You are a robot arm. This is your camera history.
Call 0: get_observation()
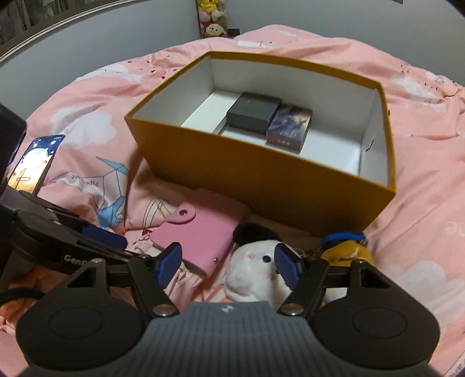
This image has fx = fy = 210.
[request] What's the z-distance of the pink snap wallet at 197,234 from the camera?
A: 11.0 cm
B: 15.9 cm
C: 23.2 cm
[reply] C
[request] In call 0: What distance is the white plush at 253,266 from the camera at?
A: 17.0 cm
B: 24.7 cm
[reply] A
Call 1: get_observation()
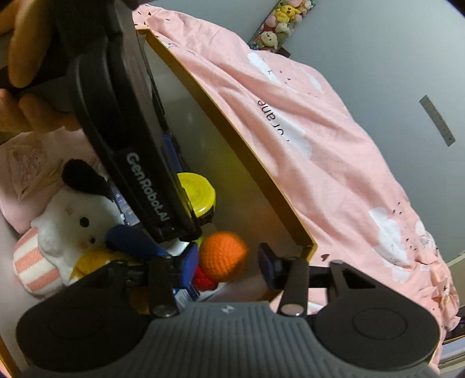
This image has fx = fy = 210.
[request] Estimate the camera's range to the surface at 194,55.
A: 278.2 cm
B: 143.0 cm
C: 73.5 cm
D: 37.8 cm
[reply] D
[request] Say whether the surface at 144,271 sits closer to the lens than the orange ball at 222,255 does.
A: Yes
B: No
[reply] A
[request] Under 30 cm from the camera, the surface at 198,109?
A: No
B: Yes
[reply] B
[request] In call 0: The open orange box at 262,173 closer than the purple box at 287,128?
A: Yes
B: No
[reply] A
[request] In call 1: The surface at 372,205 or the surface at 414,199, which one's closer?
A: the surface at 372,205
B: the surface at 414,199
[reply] A
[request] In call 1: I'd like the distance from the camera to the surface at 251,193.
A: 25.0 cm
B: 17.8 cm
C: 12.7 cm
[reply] B
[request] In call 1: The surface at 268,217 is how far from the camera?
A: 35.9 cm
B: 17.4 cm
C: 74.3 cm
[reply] B
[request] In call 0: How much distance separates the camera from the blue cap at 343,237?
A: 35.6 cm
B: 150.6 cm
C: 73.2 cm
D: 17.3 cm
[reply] D
